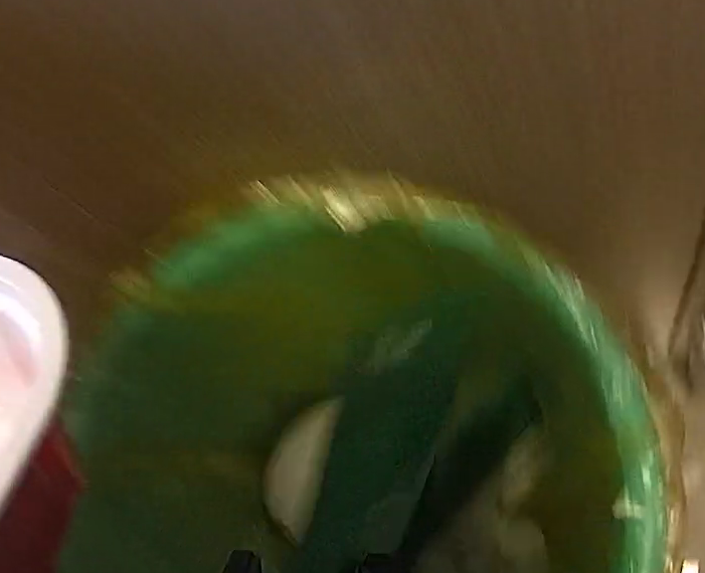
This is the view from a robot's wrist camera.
depth reading for point (544, 33): 0.25 m
range to point (245, 33): 0.26 m
point (598, 76) observed depth: 0.27 m
camera-to-point (62, 65) distance: 0.27 m
depth to point (114, 228): 0.41 m
distance point (598, 76) to point (542, 17): 0.04 m
point (542, 17) depth (from camera): 0.24 m
measured distance point (62, 65) to point (245, 33): 0.07 m
